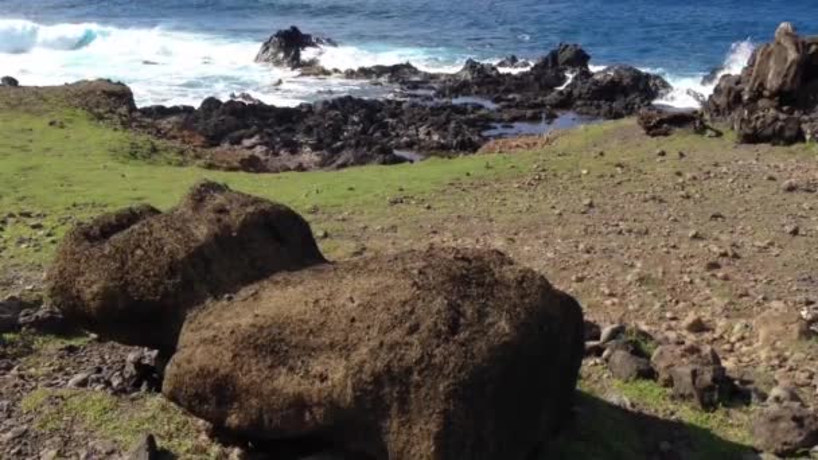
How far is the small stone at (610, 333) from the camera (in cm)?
925.8
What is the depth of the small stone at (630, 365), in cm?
842.2
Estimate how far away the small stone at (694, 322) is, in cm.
1015.6
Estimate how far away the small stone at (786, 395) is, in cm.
810.9
